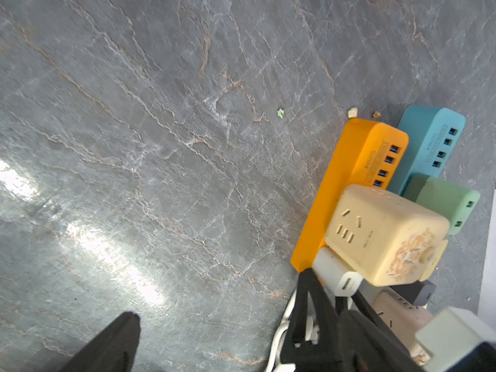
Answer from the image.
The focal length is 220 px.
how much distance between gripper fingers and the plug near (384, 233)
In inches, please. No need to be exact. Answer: The distance from the fingertips to the plug near (384, 233) is 5 in.
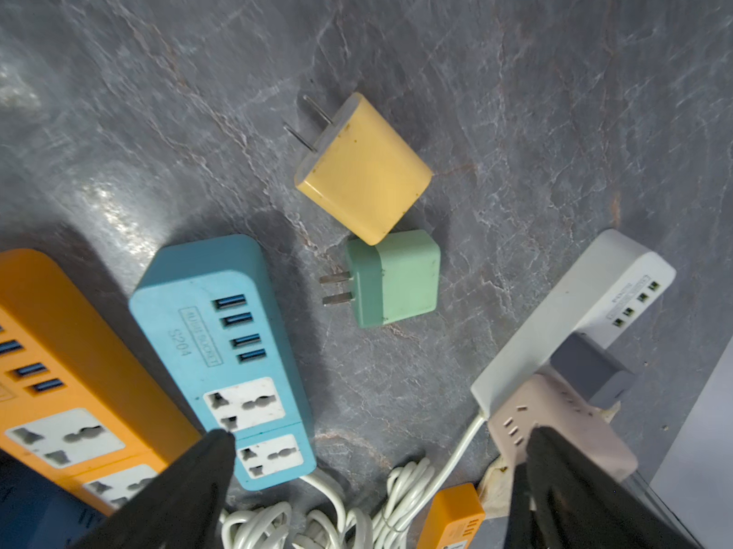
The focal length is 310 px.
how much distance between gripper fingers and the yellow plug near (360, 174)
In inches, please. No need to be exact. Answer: The distance from the fingertips to the yellow plug near (360, 174) is 4 in.
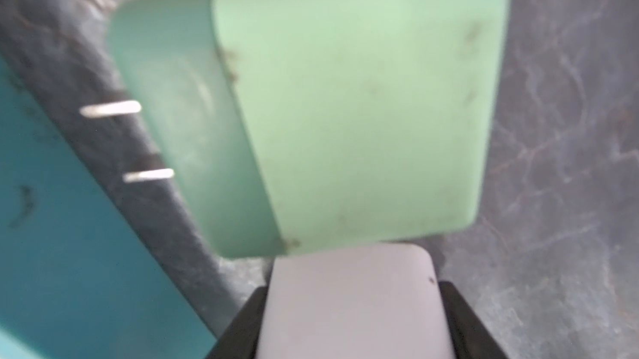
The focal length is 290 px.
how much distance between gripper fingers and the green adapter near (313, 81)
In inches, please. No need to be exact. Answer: The distance from the fingertips to the green adapter near (313, 81) is 3 in.
